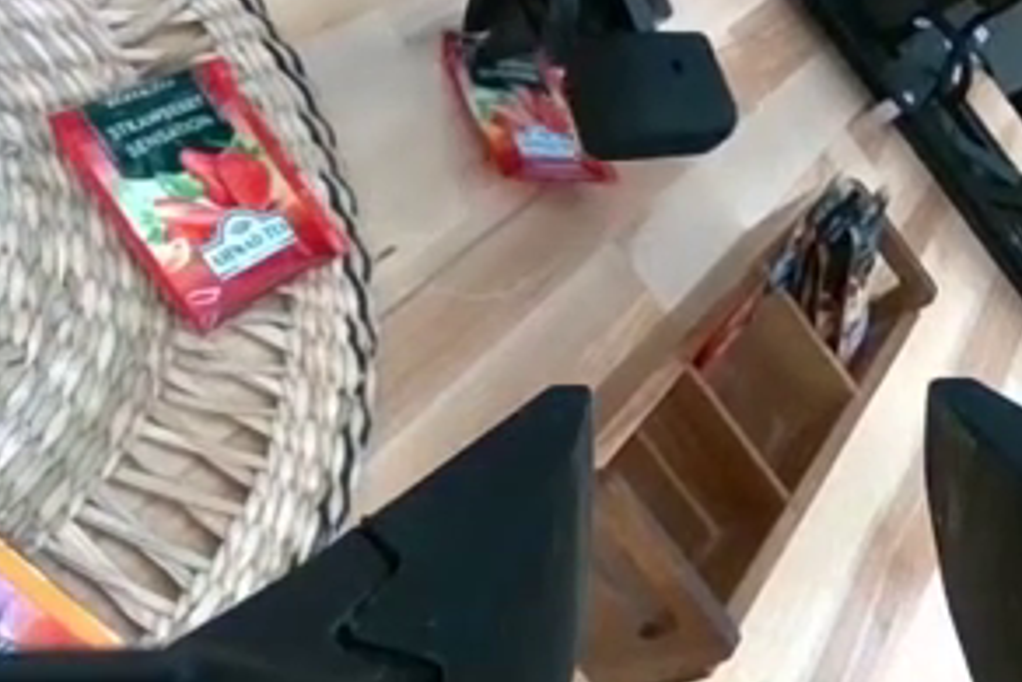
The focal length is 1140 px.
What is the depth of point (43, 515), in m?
0.28
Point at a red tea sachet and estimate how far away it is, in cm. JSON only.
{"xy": [180, 159], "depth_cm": 34.1}
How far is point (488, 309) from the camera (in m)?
0.42
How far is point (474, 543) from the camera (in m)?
0.07
